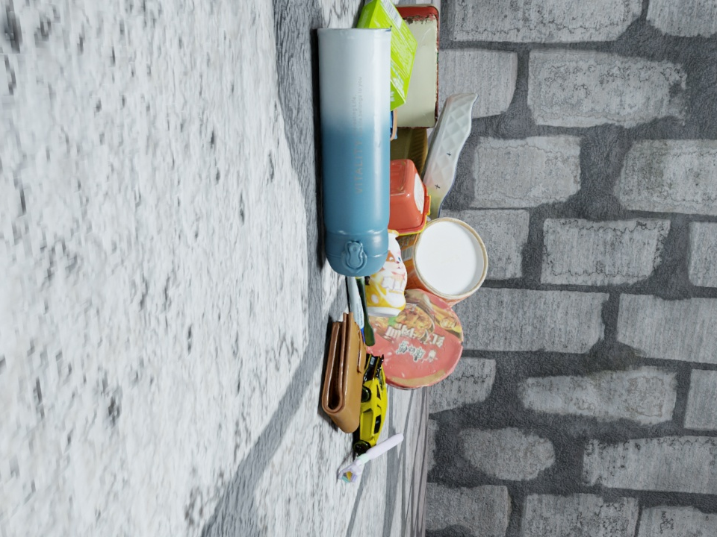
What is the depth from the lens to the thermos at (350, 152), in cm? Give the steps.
Edges: (353, 28), (353, 277)
Actual size parallel to the image plane ~ 22.5 cm
Size in the image = 277 - 28 = 249 px
Focal length ~ 690 px
Distance = focal length * actual size / size in the image = 690 * 22.5 / 249 = 62.3 cm
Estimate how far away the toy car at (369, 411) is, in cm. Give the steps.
Edges: (380, 356), (364, 453)
Actual size parallel to the image plane ~ 12.8 cm
Size in the image = sqrt((380 - 364)**2 + (453 - 356)**2) = 98 px
Distance = focal length * actual size / size in the image = 690 * 12.8 / 98 = 90.1 cm
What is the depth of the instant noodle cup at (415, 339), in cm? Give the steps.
Edges: (415, 289), (415, 388)
Actual size parallel to the image plane ~ 14.2 cm
Size in the image = 388 - 289 = 99 px
Distance = focal length * actual size / size in the image = 690 * 14.2 / 99 = 99.0 cm
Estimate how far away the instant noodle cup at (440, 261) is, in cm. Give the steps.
Edges: (451, 217), (451, 305)
Actual size parallel to the image plane ~ 13.2 cm
Size in the image = 305 - 217 = 88 px
Distance = focal length * actual size / size in the image = 690 * 13.2 / 88 = 103.5 cm
